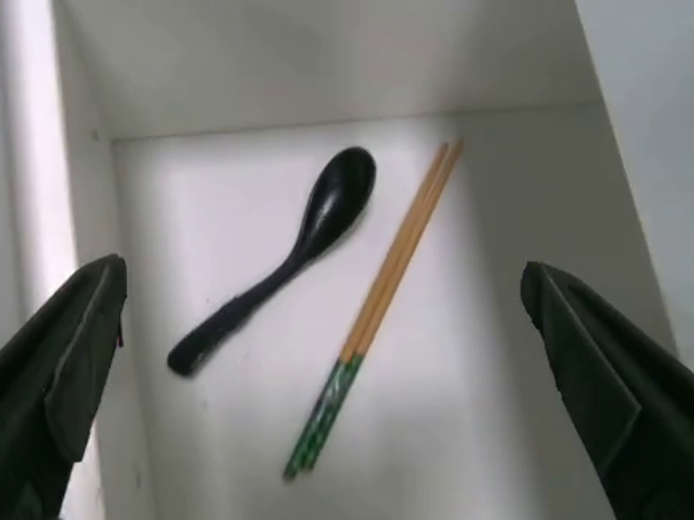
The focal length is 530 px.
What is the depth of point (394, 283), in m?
0.32
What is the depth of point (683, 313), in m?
0.14
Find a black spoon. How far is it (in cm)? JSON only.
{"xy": [342, 190], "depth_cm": 30.9}
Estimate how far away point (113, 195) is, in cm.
29.3
